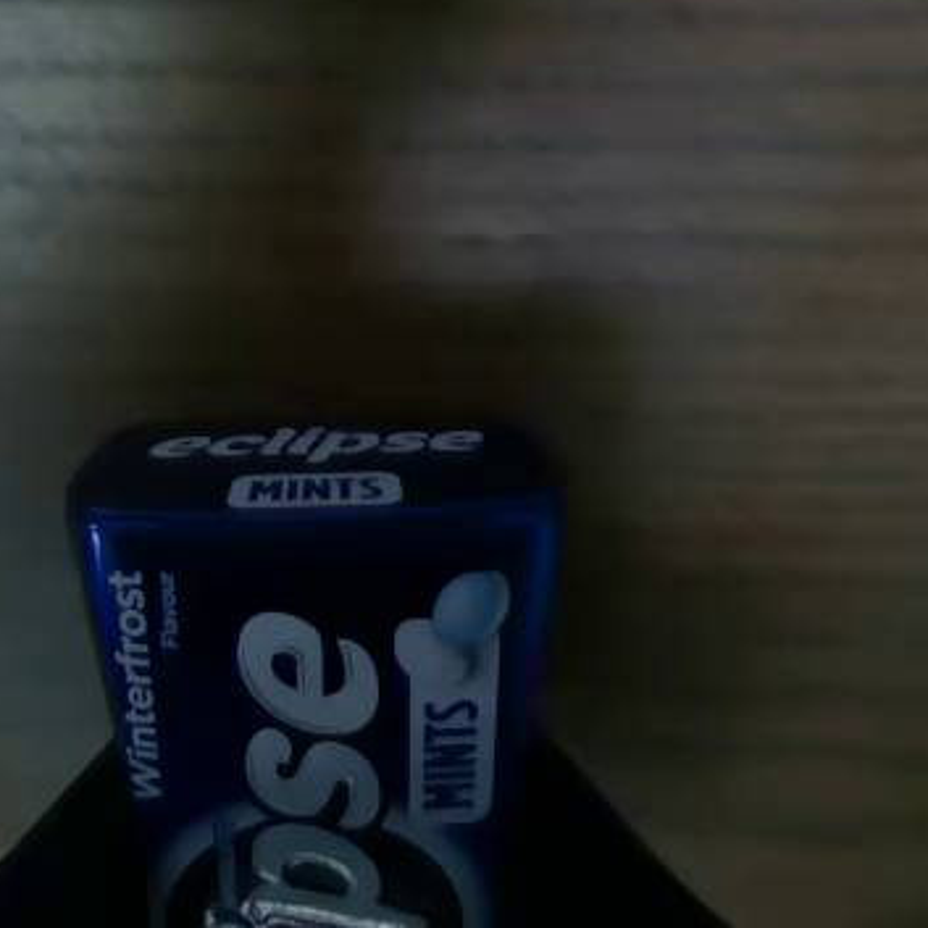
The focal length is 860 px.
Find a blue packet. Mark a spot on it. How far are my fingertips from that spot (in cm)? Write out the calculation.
Where the fingertips would meet: at (355, 727), depth ≈ 9.9 cm
Blue packet: at (319, 561), depth ≈ 5.9 cm
Ahead = object depth − fingertip depth = 5.9 − 9.9 = -4.0 cm
Right of the fingertips ≈ -0.3 cm
Down from the fingertips ≈ -2.4 cm
Straight-line distance = √(ahead² + right² + down²) = √((-4.0)² + (-0.3)² + (-2.4)²) = 4.7 cm
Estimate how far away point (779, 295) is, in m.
0.084
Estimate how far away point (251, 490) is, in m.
0.062
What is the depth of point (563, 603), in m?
0.095
